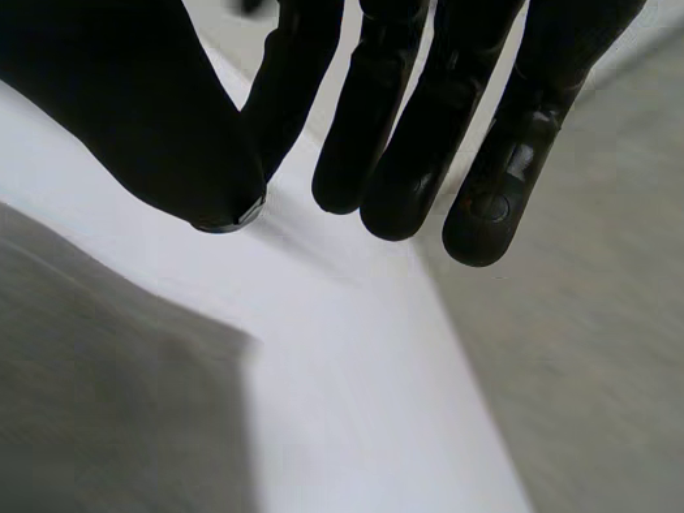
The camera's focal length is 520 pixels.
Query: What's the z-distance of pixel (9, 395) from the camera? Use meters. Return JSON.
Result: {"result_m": 0.191}
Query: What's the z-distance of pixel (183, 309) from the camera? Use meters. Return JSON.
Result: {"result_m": 0.300}
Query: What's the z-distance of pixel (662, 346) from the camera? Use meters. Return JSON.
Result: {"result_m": 0.603}
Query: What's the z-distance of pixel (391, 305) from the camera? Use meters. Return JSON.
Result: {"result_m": 0.603}
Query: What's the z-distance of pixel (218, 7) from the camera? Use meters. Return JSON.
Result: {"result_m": 0.577}
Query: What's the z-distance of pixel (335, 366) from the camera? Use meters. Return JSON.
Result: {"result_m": 0.407}
